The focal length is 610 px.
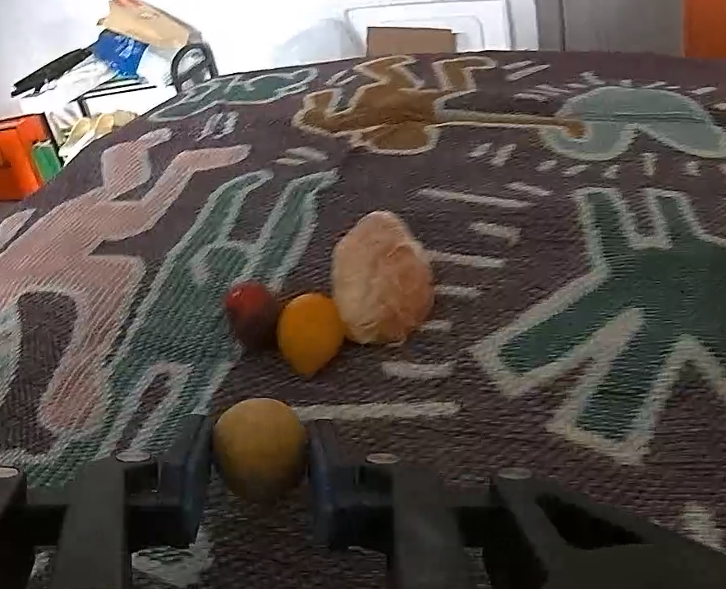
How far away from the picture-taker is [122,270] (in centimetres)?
27.5

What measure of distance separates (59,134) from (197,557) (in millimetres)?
2117

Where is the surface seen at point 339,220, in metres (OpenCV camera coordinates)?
(-0.011, -0.035, 0.286)

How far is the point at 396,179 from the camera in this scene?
0.31m

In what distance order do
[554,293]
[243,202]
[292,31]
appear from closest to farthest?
[554,293] → [243,202] → [292,31]

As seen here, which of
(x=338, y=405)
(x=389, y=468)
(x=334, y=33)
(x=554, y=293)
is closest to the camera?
(x=389, y=468)

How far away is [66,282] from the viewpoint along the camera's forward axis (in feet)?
0.91

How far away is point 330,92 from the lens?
0.43 meters

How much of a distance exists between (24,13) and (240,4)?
0.93 m

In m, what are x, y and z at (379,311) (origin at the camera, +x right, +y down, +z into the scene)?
(0.006, 0.006, 0.214)

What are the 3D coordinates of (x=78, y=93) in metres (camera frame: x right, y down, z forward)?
(-0.917, -0.667, 1.781)

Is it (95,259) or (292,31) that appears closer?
(95,259)

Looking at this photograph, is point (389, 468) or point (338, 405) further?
point (338, 405)

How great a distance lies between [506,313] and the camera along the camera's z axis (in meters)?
0.22

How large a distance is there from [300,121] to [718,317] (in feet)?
0.94

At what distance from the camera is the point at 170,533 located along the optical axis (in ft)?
0.29

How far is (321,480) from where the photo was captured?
102mm

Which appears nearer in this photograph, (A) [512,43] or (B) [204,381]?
(B) [204,381]

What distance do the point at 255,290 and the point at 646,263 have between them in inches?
6.02

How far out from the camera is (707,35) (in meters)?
0.53

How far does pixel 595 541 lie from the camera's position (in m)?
0.08

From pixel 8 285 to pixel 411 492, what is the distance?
0.28 m

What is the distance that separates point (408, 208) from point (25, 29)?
2.30 m
